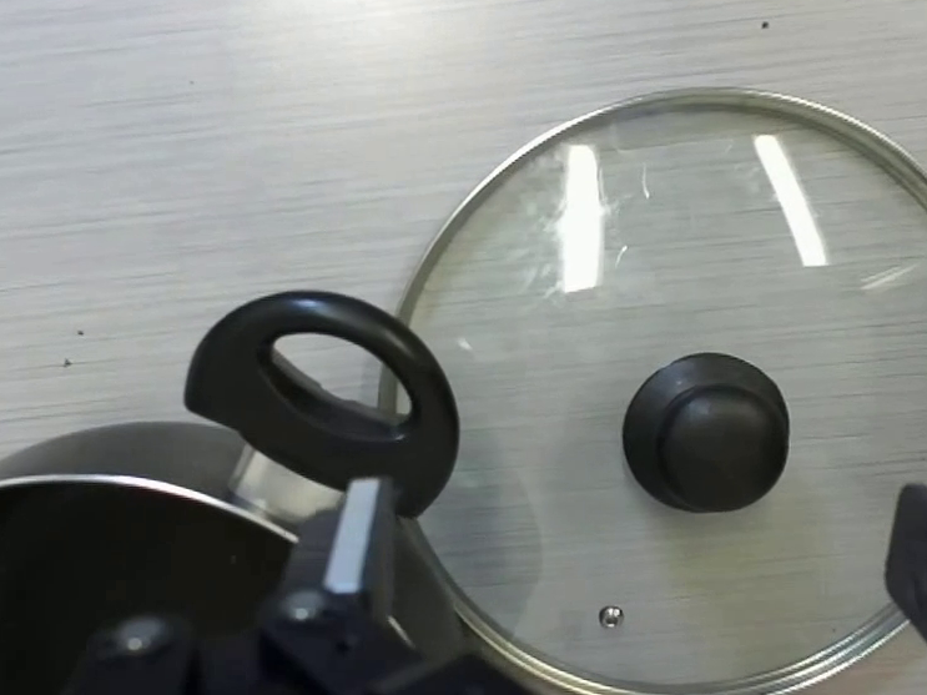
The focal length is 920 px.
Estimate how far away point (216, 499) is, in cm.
27.7
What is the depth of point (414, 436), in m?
0.271
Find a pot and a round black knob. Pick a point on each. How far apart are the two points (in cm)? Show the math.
Pot: at (130, 520), depth ≈ 38.5 cm
Round black knob: at (706, 412), depth ≈ 33.1 cm
Offset in the image plane ≈ 23.3 cm
Depth offset = 38.5 - 33.1 = 5.4 cm
Straight-line distance = √(offset in the image plane² + depth offset²) = √(23.3² + 5.4²) = 23.9 cm
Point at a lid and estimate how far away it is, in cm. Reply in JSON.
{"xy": [706, 308], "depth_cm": 36.7}
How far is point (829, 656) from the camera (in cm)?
39.7
